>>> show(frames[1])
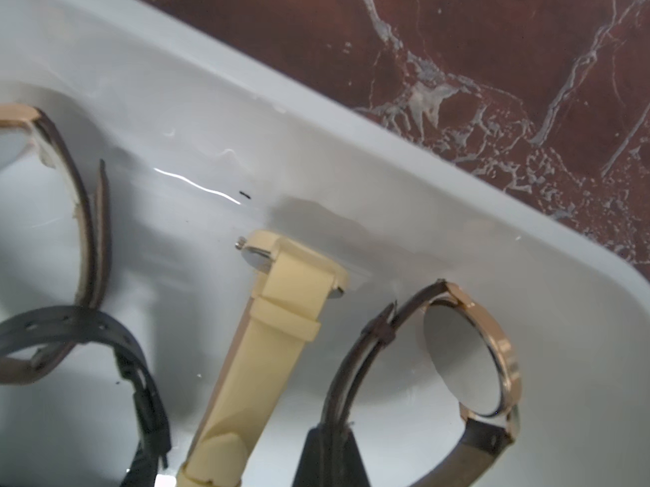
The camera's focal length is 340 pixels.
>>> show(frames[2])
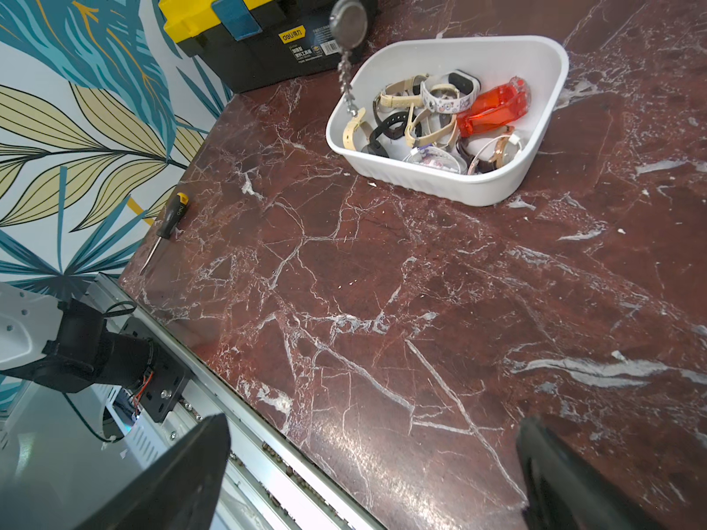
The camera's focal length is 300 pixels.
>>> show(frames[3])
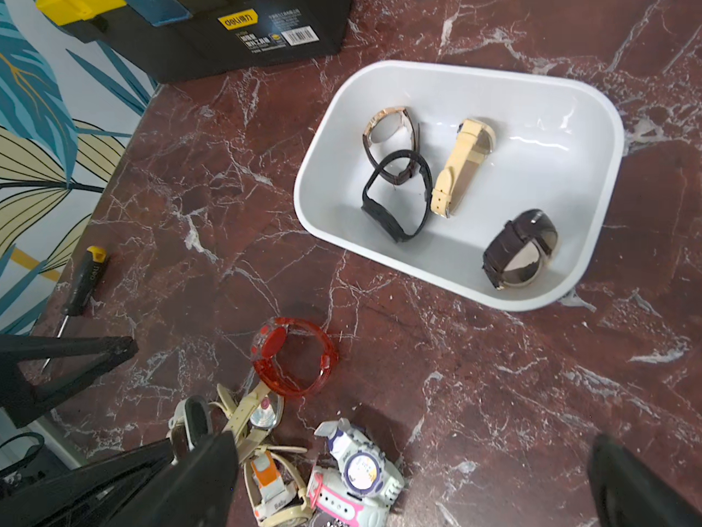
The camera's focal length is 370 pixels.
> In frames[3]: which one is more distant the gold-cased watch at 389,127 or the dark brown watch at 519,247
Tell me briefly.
The gold-cased watch, I'd say.
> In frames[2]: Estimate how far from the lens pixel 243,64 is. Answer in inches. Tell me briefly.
It's roughly 23.0 in from the lens.
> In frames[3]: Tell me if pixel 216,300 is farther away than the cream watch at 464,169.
Yes.
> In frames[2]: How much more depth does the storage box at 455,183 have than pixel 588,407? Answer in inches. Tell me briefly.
Looks like 2.2 in.
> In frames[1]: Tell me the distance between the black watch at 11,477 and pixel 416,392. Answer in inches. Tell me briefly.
Estimated: 5.6 in.
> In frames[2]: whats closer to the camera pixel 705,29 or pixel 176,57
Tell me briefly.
That would be pixel 705,29.
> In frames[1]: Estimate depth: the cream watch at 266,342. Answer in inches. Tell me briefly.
Looks like 3.5 in.
